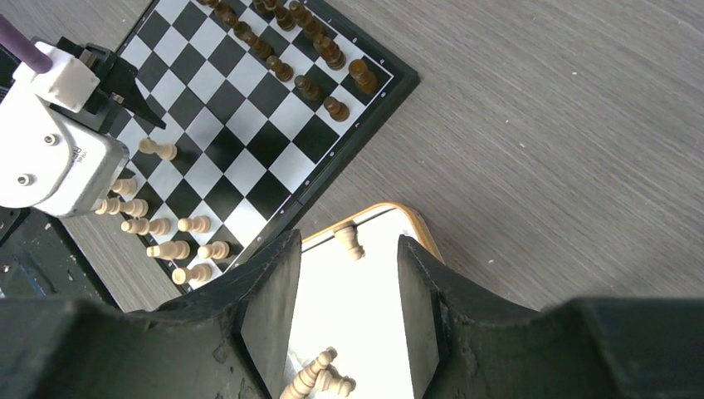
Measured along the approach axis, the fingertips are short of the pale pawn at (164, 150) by 167mm.
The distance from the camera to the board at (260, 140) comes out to 319mm.
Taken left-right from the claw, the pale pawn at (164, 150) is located 176mm left.
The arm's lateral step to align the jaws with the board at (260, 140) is 81mm left.
